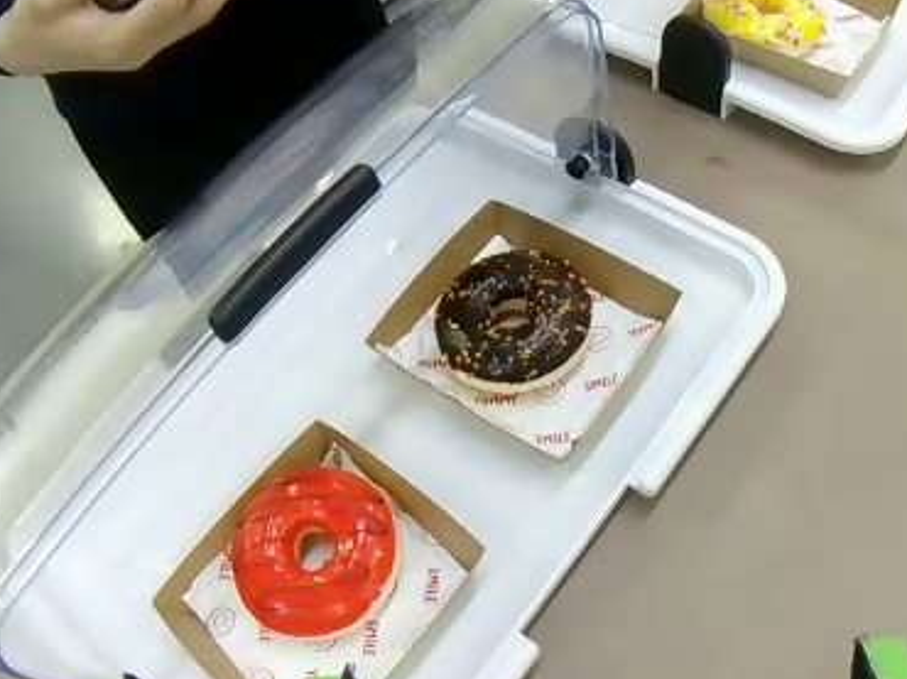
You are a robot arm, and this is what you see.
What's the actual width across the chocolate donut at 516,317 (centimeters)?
9.1
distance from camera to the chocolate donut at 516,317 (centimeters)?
51.8
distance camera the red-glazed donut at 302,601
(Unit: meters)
0.436
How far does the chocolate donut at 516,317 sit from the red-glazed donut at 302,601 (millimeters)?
203
